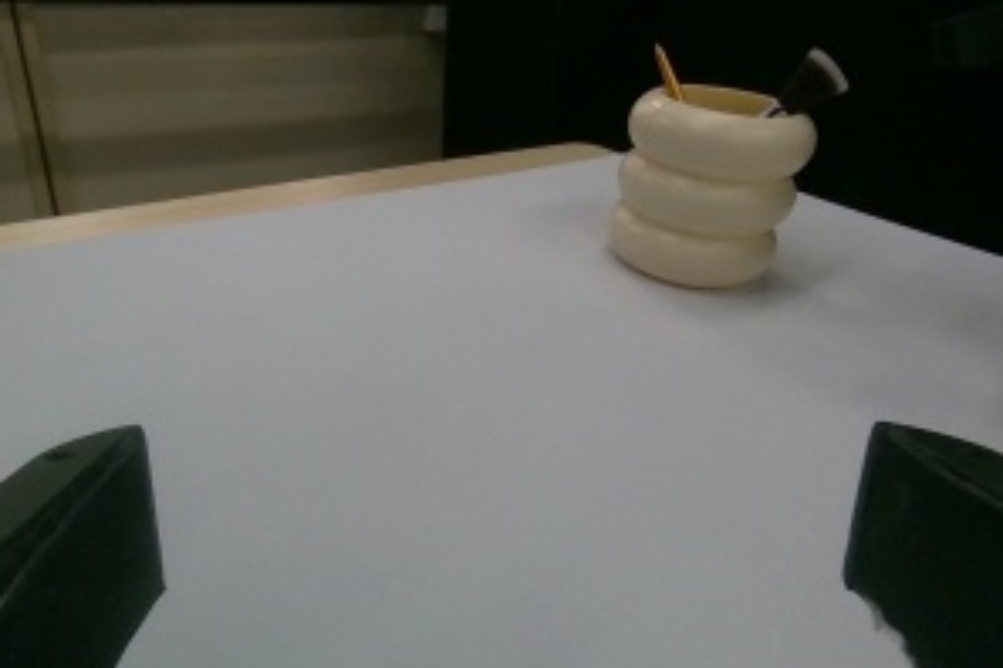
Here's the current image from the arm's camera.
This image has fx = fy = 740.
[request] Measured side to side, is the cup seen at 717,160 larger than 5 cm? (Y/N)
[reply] Y
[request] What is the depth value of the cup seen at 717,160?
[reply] 38.9 cm
